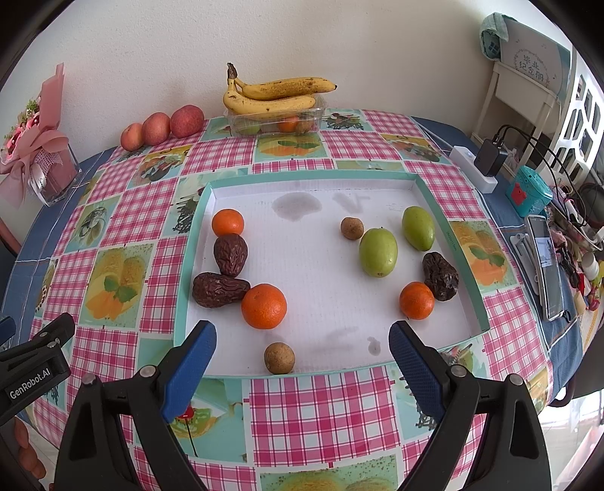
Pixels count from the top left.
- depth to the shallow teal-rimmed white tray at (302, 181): 29.1 cm
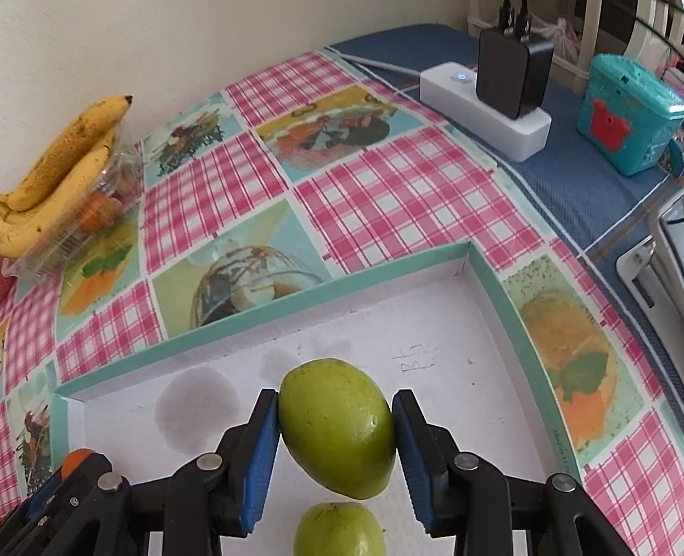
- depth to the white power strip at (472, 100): 22.6 cm
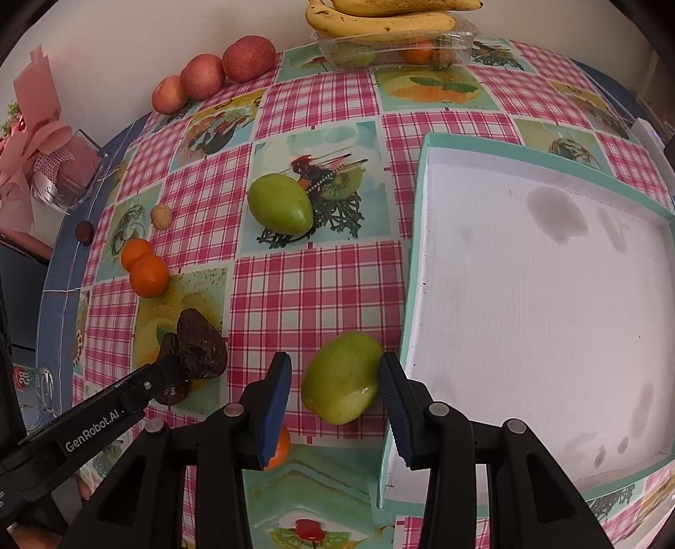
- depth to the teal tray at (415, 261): 13.8 cm
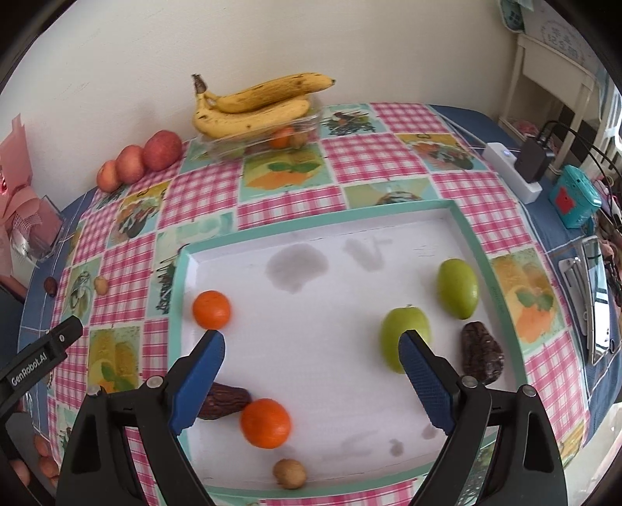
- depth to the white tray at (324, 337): 19.3 cm
